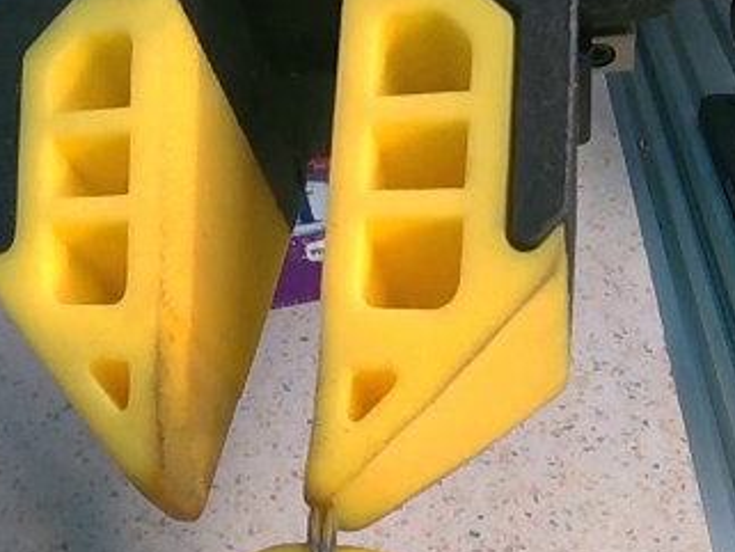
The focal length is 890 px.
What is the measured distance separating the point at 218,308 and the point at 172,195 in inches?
0.72

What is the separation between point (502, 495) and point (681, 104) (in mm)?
296

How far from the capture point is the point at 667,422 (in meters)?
0.346

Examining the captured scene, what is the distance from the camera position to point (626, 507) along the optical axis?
1.045ft

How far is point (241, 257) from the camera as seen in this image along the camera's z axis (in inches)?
5.01

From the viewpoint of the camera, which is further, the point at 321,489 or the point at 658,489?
the point at 658,489

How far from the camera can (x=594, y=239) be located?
430 mm

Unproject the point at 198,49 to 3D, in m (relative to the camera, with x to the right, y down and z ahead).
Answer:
(-0.022, -0.030, 0.116)

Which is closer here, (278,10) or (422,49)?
(422,49)

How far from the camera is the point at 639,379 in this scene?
1.193ft

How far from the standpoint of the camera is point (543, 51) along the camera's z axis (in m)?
0.094

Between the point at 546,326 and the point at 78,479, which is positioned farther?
the point at 78,479

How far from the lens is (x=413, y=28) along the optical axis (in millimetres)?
100

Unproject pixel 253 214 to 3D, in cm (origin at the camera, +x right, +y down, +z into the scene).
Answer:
(-1.7, -0.9, 13.3)

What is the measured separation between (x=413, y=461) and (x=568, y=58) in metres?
0.045

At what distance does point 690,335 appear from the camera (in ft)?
1.265

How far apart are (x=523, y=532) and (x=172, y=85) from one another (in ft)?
0.809

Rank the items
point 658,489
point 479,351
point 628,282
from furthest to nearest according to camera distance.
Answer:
point 628,282 > point 658,489 > point 479,351

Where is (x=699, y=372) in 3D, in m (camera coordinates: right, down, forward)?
(0.134, 0.039, 0.370)

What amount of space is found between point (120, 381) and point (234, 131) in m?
0.042

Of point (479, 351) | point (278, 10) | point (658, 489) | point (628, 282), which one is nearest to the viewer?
point (479, 351)

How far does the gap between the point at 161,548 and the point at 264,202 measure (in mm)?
213

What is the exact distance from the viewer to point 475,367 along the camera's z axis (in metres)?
0.093
